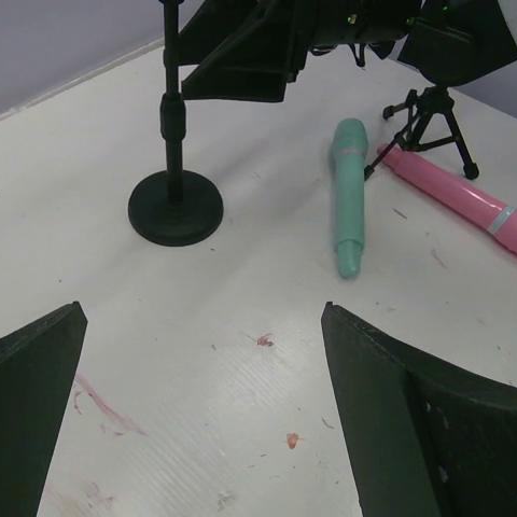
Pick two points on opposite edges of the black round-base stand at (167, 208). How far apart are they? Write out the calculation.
Real span ≈ 10.7 cm
Opposite edges: (128, 208), (222, 208)
Span in the image = 222 - 128 = 94 px
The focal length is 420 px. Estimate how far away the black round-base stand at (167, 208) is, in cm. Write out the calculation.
Distance = focal length * real span / span in the image = 420 * 10.7 / 94 = 47.8 cm
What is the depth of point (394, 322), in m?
0.425
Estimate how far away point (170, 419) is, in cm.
36.0
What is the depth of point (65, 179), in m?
0.517
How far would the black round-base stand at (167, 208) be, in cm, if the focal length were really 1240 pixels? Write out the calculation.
Distance = focal length * real span / span in the image = 1240 * 10.7 / 94 = 141.1 cm
